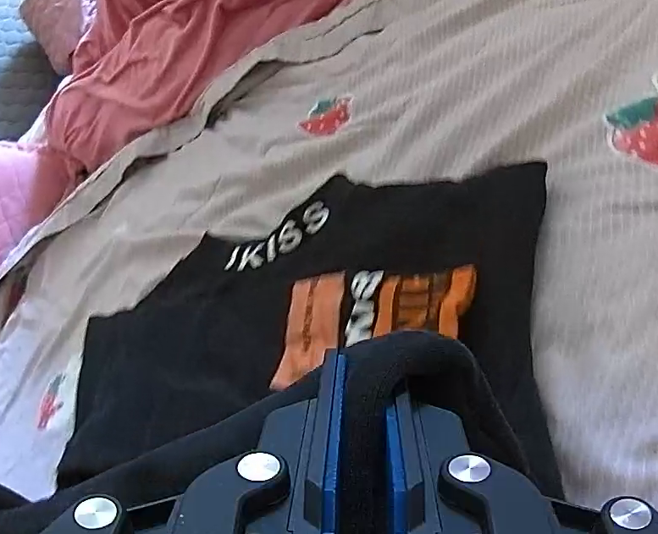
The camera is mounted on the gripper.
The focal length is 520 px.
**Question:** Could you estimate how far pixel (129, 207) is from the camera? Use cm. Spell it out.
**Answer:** sixty-one centimetres

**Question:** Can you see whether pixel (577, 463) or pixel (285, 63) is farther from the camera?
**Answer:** pixel (285, 63)

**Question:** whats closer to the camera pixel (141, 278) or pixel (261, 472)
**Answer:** pixel (261, 472)

